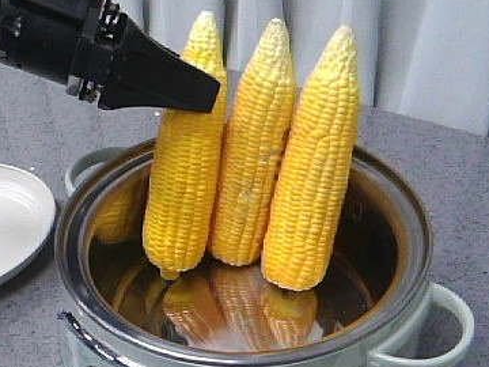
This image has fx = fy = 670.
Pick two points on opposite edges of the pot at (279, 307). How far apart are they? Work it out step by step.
Actual size ≈ 23.5 cm
Edge pixels: (62, 301), (472, 314)
Size in pixels = √((472 - 62)² + (314 - 301)²) = 410 px
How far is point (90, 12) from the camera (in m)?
0.37
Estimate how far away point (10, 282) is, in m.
0.59
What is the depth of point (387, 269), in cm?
44.2
